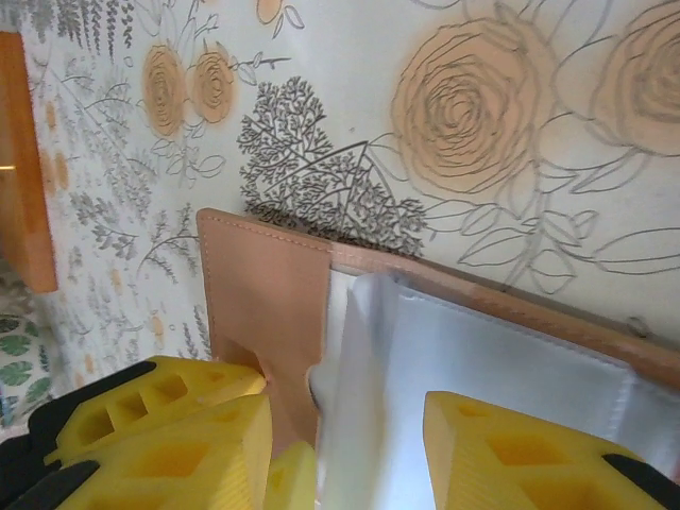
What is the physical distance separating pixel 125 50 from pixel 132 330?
0.168 m

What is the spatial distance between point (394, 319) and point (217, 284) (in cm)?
7.7

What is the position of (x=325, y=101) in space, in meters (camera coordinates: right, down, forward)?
(-0.005, -0.046, 0.124)

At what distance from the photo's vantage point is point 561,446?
66mm

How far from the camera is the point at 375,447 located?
0.432 ft

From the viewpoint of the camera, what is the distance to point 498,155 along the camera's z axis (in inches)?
3.67

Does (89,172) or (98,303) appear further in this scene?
(98,303)

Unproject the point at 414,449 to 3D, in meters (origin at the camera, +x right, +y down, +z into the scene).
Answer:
(0.021, 0.058, 0.123)

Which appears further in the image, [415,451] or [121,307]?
[121,307]

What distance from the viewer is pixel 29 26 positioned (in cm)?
29.3

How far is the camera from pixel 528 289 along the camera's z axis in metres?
0.094

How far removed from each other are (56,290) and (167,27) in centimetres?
31.2

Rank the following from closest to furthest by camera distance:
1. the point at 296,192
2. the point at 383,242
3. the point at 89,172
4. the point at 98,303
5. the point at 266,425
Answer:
the point at 266,425 < the point at 383,242 < the point at 296,192 < the point at 89,172 < the point at 98,303

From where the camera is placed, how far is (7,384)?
1.207 feet

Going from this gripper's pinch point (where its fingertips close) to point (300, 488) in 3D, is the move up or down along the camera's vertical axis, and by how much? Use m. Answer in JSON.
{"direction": "down", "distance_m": 0.033}

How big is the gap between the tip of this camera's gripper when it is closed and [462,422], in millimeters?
29

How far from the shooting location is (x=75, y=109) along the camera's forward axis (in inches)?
10.40

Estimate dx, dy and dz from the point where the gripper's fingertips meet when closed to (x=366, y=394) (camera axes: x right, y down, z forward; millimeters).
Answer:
(6, 8, 36)

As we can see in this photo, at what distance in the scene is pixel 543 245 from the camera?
3.56 inches

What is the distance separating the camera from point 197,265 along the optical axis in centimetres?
19.5

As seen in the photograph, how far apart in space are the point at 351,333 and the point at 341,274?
1.8 cm

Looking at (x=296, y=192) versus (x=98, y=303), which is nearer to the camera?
(x=296, y=192)

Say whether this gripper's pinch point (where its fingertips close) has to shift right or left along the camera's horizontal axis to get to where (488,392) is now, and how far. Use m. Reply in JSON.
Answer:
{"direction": "right", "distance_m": 0.035}

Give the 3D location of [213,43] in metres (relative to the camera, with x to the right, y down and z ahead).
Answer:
(-0.049, -0.080, 0.155)

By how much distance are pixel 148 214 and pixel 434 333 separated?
17.5 centimetres

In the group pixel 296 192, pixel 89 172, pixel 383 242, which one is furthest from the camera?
pixel 89 172

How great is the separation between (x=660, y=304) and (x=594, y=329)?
0.012 m
